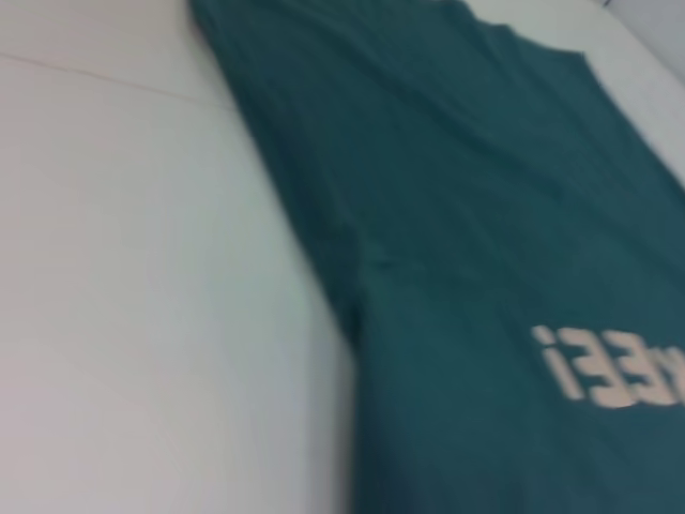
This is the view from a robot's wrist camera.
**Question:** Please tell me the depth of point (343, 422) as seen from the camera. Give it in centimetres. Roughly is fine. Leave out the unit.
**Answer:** 28

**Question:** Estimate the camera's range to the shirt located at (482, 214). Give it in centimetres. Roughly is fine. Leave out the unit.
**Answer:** 46

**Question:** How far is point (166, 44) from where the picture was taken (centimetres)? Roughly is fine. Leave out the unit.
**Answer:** 42

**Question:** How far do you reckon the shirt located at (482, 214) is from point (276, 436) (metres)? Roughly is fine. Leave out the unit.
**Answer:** 0.25

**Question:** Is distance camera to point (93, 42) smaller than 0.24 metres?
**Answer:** No

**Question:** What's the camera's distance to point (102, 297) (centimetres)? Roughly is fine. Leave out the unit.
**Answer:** 27

